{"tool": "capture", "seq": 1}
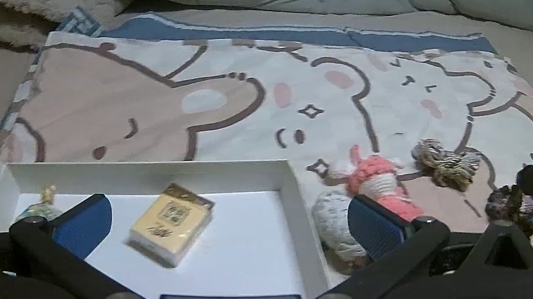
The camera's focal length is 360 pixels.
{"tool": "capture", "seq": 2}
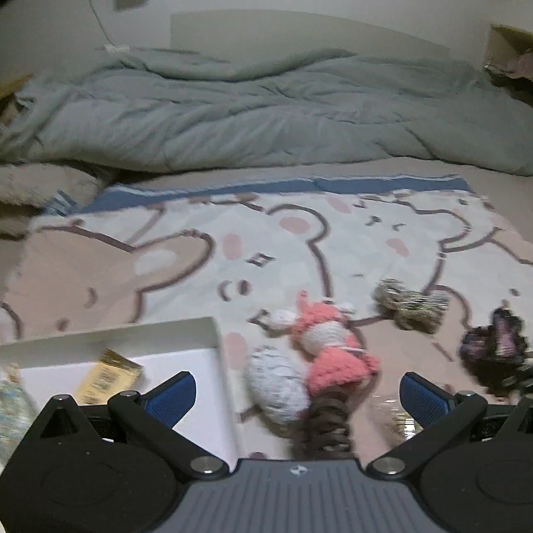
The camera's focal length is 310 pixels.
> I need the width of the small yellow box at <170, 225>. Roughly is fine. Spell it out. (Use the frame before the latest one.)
six centimetres
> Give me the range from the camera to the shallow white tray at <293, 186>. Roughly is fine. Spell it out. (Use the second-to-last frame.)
thirty-seven centimetres
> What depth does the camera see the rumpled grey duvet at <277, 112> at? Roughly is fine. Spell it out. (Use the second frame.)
sixty-four centimetres
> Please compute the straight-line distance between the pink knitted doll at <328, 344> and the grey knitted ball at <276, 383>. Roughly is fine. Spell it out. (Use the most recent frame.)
eight centimetres
